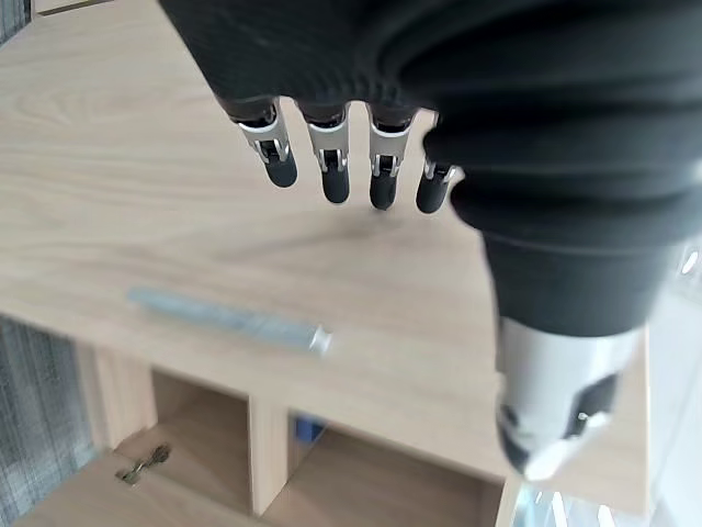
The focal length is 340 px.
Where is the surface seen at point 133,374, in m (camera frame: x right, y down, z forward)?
(-0.494, 0.203, 0.757)

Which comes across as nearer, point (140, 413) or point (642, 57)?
point (642, 57)

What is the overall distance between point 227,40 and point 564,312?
8.8 cm

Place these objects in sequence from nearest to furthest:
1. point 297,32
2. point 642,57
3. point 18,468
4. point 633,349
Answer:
point 642,57 → point 297,32 → point 633,349 → point 18,468

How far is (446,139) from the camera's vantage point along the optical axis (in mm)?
61

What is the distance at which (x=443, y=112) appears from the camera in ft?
0.20

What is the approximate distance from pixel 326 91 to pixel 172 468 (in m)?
0.82

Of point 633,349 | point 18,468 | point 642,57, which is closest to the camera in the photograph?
point 642,57

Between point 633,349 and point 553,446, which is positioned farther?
point 633,349

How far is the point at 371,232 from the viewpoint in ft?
0.64

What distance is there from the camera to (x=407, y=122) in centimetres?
13.1

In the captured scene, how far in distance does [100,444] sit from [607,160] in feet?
3.13

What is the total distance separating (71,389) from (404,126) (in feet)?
2.85

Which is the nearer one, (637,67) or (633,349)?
(637,67)

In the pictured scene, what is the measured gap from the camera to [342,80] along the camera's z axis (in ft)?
0.25

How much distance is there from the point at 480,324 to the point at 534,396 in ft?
0.28

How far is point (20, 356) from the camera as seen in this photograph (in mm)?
630

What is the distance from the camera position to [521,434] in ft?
0.26

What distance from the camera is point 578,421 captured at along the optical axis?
7.3 cm

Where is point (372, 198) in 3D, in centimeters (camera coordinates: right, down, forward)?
(0.7, -4.1, 16.6)

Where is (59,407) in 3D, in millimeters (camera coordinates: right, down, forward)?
(-609, 257, 702)

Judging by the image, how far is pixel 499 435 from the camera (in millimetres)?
86

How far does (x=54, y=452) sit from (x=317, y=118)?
0.93 m
